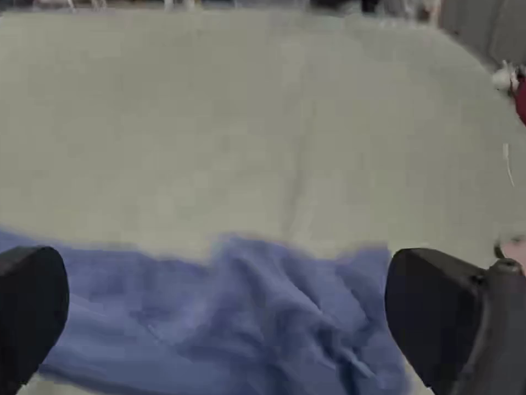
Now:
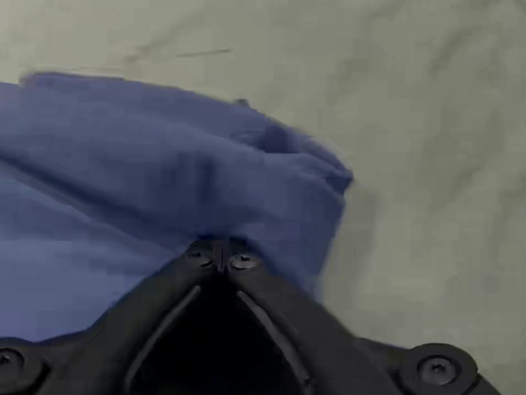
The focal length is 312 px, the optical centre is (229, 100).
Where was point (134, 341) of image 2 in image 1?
on the gripper
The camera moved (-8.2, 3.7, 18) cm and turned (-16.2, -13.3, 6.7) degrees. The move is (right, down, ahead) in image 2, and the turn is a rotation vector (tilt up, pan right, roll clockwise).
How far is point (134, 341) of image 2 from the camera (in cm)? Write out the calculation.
Match in image 1: it moves with the camera, so can't triangulate
Depth by eye ≈ 5.4 cm
